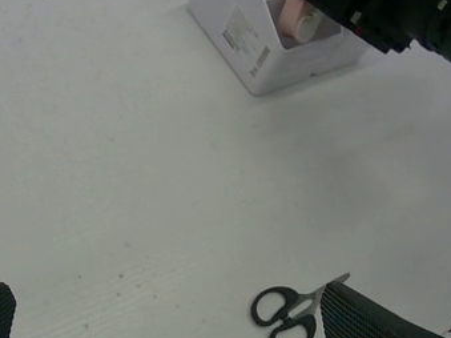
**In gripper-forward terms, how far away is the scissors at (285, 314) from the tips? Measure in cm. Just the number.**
16.3

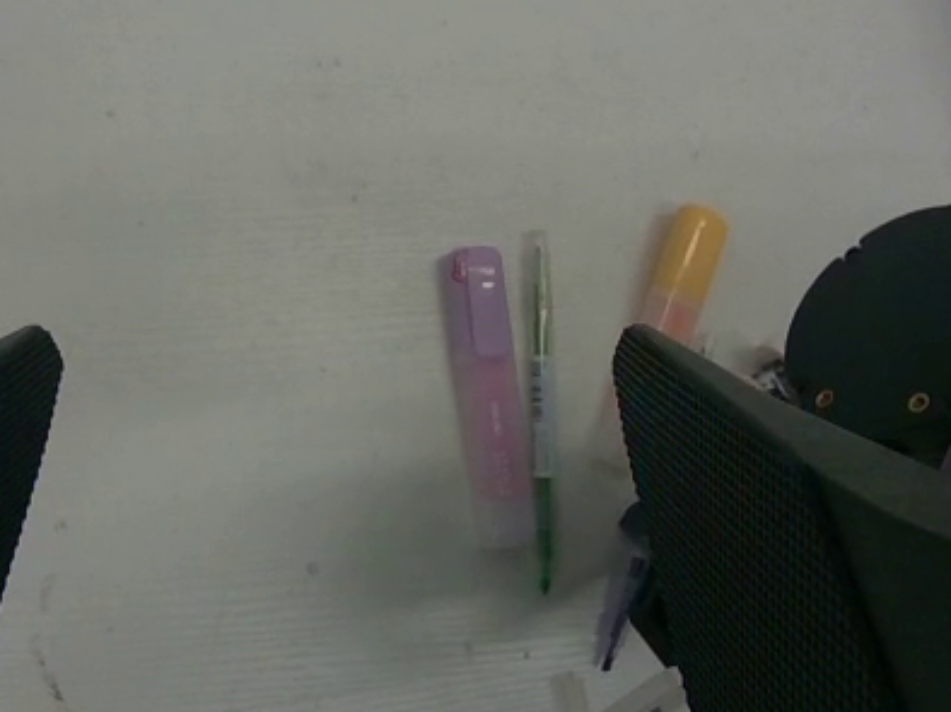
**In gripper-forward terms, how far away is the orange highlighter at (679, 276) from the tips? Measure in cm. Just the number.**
16.8

